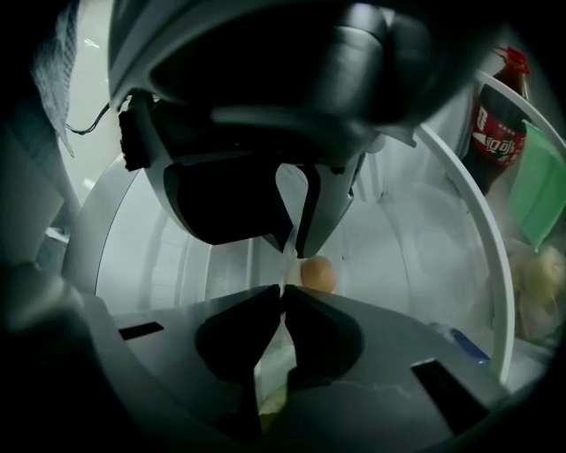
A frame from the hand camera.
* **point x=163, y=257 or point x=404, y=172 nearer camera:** point x=163, y=257
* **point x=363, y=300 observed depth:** 26 cm
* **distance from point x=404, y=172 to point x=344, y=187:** 30 cm
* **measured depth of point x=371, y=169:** 23 cm
